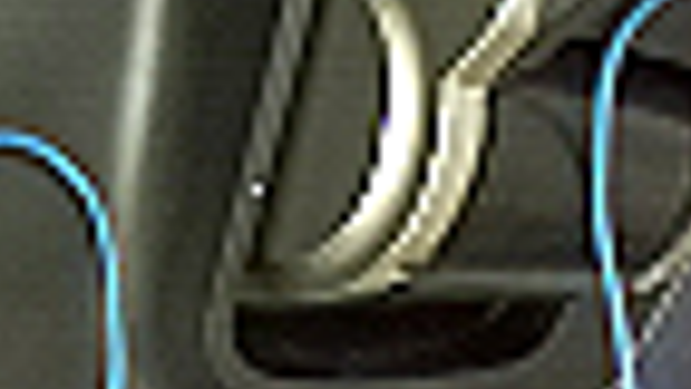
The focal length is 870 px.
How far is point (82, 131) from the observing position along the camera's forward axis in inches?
11.25

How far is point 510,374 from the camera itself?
0.419 metres

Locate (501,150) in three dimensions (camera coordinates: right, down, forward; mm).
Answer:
(47, -13, 283)

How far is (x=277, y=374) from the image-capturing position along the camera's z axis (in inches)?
12.97

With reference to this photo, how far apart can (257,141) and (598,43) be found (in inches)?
4.68

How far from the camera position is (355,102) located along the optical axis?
10.88 inches

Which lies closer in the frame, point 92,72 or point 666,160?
point 92,72

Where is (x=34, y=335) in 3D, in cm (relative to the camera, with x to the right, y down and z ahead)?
(-10.7, 4.8, 28.7)

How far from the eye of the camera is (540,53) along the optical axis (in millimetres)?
265

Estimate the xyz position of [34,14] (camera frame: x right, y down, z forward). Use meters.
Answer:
(-0.099, -0.058, 0.270)

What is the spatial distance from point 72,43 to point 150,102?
3.3cm

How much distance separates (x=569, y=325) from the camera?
484 millimetres

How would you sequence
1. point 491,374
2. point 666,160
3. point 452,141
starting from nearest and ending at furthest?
point 452,141
point 666,160
point 491,374

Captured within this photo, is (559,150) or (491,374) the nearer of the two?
(559,150)

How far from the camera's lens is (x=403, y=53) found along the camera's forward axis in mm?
266

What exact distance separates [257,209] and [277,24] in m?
0.065

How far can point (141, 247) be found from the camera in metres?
0.303

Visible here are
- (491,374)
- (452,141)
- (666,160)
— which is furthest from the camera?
(491,374)

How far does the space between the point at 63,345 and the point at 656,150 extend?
0.226 meters

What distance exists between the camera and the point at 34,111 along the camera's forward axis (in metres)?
0.274

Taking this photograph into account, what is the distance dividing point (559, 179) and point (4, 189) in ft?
0.602

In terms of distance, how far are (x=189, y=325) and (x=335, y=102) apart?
0.096 metres

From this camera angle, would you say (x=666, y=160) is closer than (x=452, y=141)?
No
